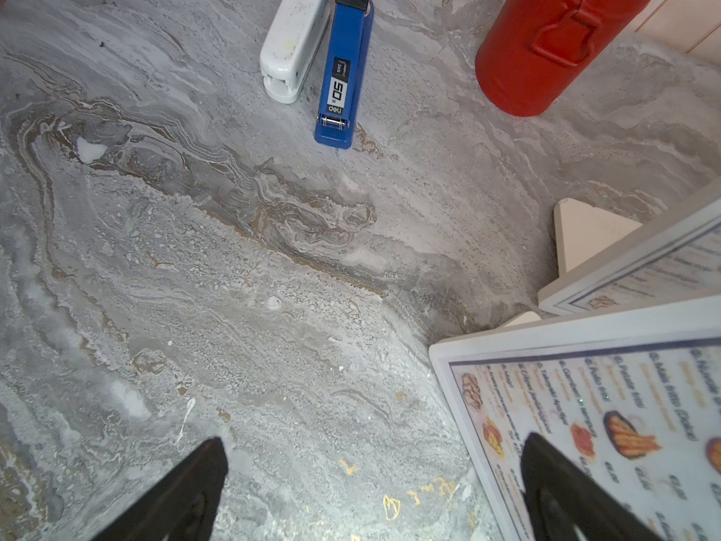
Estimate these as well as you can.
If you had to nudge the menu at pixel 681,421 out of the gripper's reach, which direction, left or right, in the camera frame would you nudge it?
right

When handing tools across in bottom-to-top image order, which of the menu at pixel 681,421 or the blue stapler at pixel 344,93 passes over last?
the blue stapler

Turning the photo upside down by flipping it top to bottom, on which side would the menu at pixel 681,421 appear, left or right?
right

